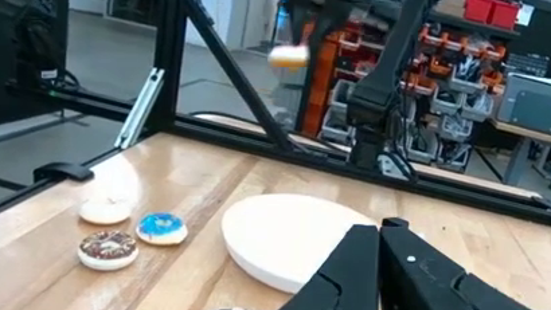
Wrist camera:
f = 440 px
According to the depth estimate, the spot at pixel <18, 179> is 2.23 m from the camera.
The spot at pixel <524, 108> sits 1.98 m from the camera.
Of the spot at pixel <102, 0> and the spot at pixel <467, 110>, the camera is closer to the spot at pixel <467, 110>.
